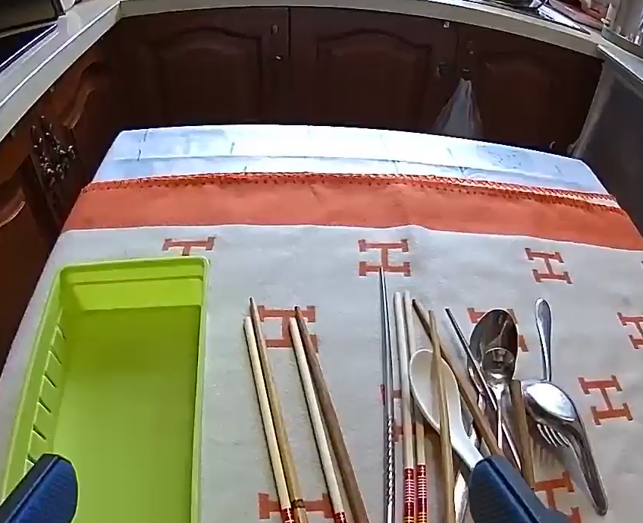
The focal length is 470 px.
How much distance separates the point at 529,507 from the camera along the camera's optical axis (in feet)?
0.267

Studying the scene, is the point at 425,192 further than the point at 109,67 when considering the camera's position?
No

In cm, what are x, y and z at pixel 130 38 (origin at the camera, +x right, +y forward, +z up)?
(-38.2, 85.0, 48.7)

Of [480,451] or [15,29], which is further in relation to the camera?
[15,29]

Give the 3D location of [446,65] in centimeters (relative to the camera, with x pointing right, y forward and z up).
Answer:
(28.3, 94.8, 43.8)

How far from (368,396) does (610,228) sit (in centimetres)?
40.2

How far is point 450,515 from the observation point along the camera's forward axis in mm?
242

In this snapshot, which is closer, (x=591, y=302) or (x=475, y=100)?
(x=591, y=302)

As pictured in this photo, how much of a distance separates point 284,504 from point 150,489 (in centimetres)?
8.4

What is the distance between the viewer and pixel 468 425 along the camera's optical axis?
29.3 centimetres

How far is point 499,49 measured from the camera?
917 millimetres

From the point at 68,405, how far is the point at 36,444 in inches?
1.82

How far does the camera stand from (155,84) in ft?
3.064

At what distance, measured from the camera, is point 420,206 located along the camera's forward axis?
0.468 meters

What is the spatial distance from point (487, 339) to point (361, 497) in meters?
0.150

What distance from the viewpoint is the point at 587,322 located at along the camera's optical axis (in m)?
0.381

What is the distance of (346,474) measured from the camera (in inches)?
10.42

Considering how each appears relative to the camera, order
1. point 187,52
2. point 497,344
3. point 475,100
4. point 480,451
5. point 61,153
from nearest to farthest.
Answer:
1. point 480,451
2. point 497,344
3. point 61,153
4. point 187,52
5. point 475,100

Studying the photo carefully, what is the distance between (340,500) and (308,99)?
0.892 meters

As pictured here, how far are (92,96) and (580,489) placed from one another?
89.4 cm

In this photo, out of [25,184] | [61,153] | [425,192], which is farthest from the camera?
[61,153]

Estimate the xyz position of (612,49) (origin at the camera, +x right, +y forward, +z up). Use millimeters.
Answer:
(696, 869, 523)

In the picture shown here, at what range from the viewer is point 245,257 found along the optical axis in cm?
39.6
